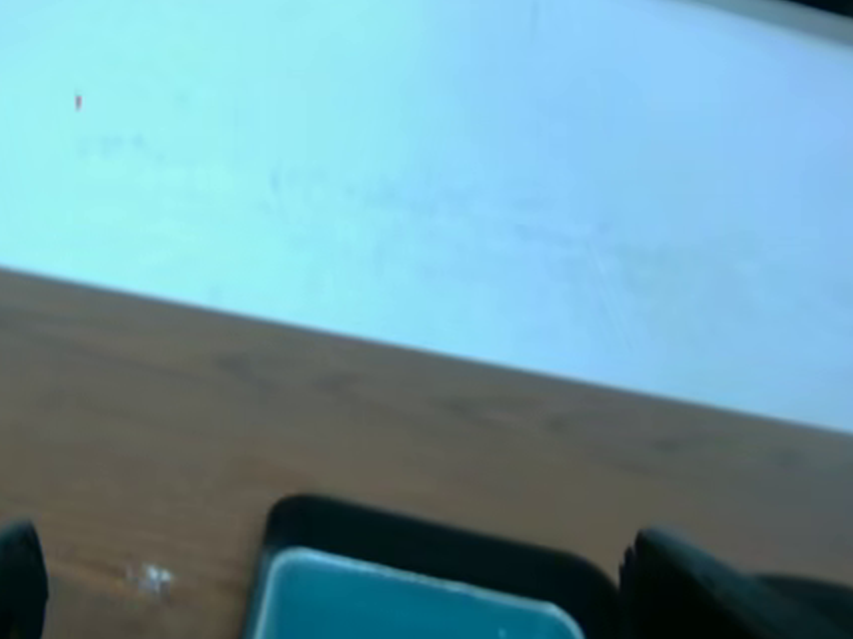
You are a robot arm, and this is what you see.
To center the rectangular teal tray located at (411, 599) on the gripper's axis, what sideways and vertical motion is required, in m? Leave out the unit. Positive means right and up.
(0.040, -0.203)
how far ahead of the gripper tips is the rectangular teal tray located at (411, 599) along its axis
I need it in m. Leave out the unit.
0.170
